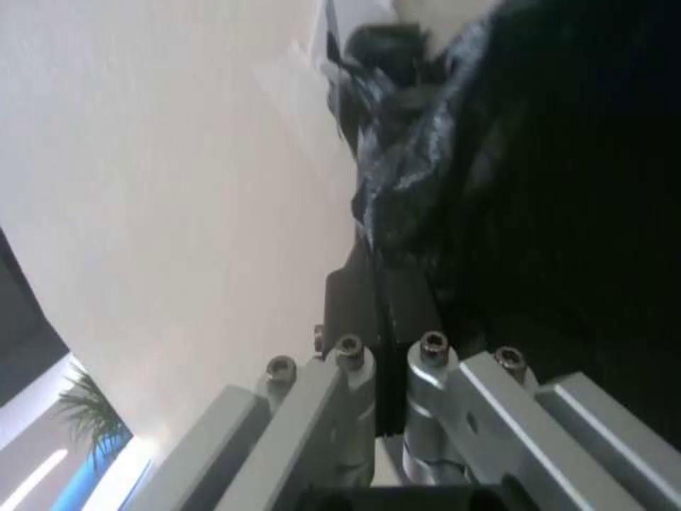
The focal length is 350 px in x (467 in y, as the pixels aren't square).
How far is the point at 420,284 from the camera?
117mm
